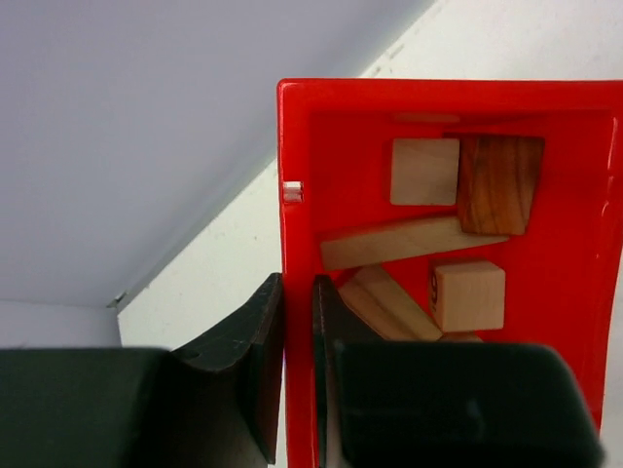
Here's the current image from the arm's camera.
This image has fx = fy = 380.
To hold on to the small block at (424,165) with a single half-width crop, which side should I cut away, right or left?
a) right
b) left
b
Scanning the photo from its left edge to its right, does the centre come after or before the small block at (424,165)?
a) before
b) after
a
